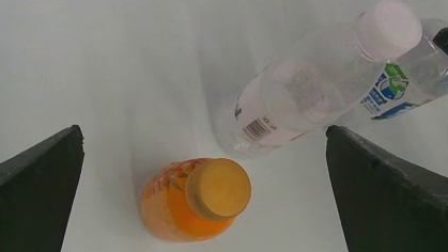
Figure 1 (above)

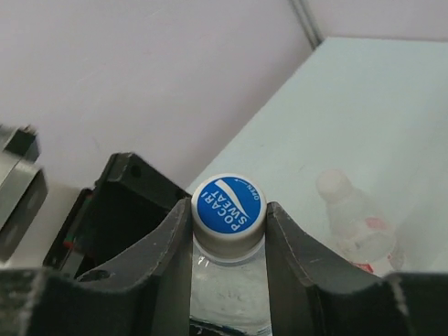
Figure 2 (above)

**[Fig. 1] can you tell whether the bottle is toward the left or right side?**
Right.

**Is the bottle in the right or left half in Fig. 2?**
Right.

